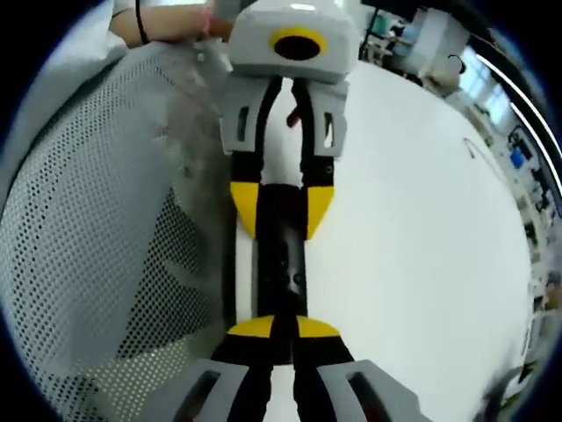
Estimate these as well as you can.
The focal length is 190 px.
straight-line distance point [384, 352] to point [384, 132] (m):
0.31
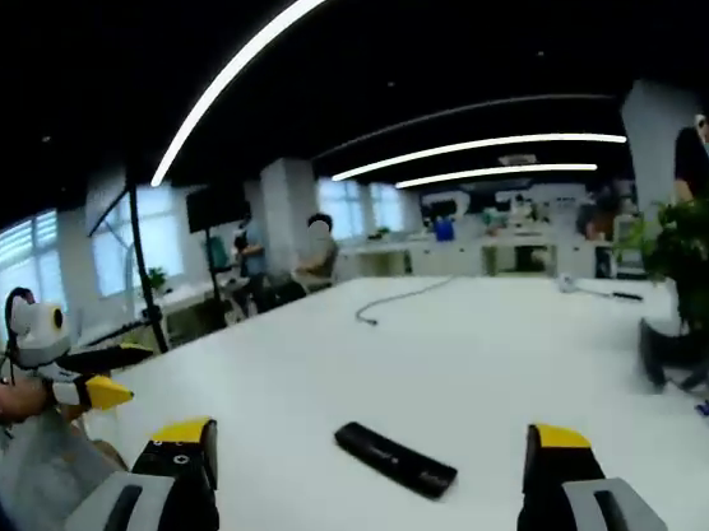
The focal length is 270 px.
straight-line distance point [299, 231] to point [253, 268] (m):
1.47
